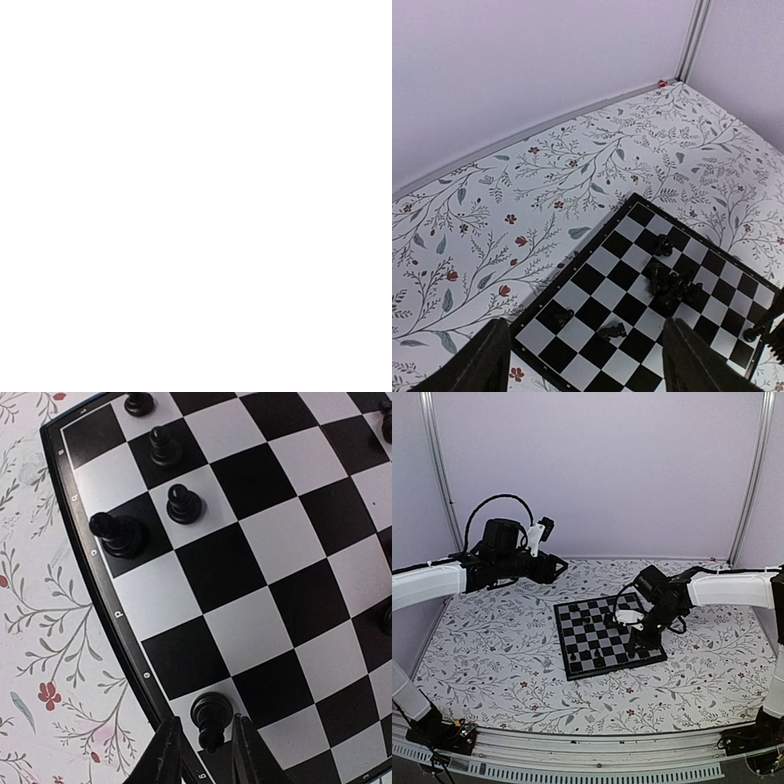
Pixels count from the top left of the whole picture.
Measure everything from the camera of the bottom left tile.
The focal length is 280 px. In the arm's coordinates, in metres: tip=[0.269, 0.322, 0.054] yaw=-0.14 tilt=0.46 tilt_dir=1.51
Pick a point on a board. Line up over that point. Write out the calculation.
Board: pixel (267, 531)
Spot straight below the gripper: (206, 722)
Offset right in the image ≈ 0.030 m
Offset up in the image ≈ 0.077 m
Image right, in the arm's axes = (cos(yaw), sin(yaw)) = (cos(-0.14), sin(-0.14)) = (0.990, -0.140)
Image up, in the arm's axes = (-sin(yaw), cos(yaw)) = (0.140, 0.990)
Move = offset right · image right + offset up · image up = 0.030 · (0.990, -0.140) + 0.077 · (0.140, 0.990) = (0.040, 0.072) m
New position = tip + move = (0.269, 0.322) + (0.040, 0.072) = (0.309, 0.394) m
Distance to move = √(0.040² + 0.072²) = 0.082 m
Lined up to begin with (within 0.02 m)? 0.082 ≥ 0.02, so no
